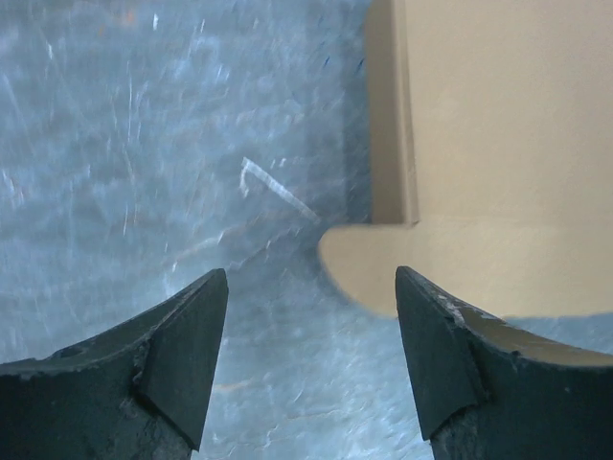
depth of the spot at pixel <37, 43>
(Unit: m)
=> 0.25 m
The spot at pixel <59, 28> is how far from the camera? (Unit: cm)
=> 26 cm
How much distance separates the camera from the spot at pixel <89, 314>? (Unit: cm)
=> 23 cm
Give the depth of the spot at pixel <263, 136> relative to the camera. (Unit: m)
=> 0.27 m
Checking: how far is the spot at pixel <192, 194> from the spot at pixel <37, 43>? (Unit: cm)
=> 15 cm
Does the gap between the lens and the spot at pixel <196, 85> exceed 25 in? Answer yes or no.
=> No
